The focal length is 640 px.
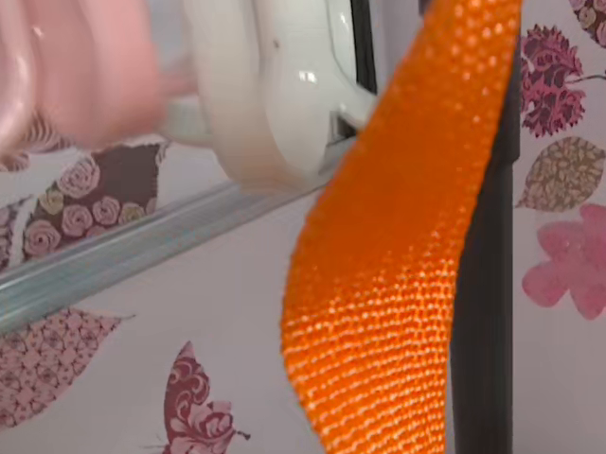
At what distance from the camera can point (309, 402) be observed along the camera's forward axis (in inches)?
2.78

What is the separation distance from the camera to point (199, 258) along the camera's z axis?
0.63 m

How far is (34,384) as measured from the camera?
540 millimetres

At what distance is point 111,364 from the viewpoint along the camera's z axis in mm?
581

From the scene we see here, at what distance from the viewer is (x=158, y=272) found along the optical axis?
600 mm

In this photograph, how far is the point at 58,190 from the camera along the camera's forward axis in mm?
527

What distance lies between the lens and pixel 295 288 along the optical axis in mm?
72

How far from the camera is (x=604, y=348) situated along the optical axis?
57.8 cm

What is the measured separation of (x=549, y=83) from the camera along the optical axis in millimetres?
551
